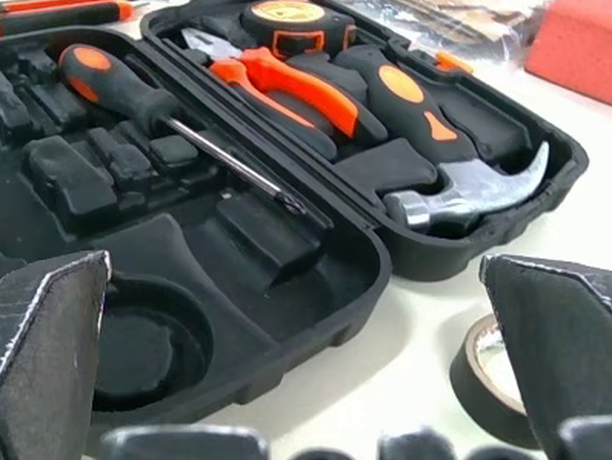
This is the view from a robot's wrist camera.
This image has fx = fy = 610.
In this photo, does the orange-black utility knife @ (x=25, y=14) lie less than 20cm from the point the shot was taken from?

No

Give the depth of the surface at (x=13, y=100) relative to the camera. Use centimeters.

28.9cm or so.

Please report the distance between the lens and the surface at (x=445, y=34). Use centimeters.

The surface at (x=445, y=34) sits about 45.2cm away.

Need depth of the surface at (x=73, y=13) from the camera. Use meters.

Looks like 0.401m.

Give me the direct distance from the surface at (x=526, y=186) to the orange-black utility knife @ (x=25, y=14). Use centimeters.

~31.8cm

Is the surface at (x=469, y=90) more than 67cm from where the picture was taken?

No

